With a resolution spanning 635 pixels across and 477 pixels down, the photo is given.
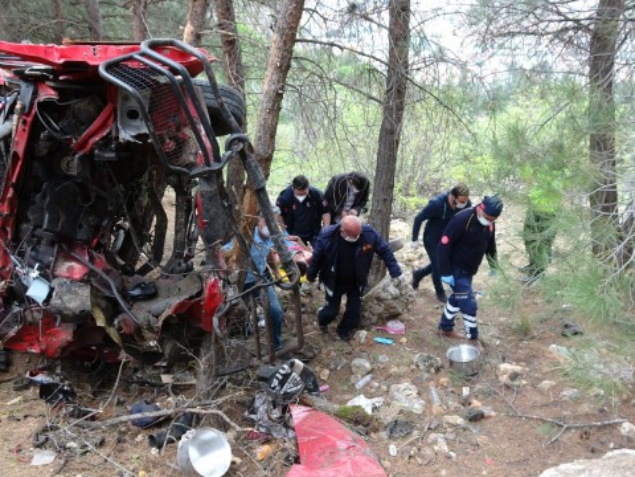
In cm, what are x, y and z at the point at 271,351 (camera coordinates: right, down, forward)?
(-31, 78, 378)

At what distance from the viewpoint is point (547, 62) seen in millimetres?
5155

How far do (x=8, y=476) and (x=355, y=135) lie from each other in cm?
540

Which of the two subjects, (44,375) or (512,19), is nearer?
(44,375)

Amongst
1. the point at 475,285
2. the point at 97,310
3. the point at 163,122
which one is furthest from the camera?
the point at 475,285

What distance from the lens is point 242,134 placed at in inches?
119

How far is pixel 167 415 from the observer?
145 inches

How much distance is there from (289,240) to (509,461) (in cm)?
299

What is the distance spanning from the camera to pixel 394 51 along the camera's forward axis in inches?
222

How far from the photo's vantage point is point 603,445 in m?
3.95

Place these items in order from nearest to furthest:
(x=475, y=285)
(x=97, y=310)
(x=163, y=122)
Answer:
(x=163, y=122) < (x=97, y=310) < (x=475, y=285)

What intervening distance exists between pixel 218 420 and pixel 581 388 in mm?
2506

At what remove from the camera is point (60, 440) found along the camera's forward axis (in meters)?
3.48

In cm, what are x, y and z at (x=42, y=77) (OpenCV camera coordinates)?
(-178, -104, 356)

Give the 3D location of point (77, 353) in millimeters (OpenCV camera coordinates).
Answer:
(-1871, 892, 4280)

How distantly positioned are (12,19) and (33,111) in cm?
582

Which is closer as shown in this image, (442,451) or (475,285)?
(442,451)

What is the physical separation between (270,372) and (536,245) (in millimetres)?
2120

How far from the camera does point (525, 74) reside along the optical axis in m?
5.12

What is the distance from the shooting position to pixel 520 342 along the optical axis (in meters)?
5.64

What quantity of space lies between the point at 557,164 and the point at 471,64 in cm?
203

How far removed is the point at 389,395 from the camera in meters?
4.54

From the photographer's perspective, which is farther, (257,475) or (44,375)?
(44,375)
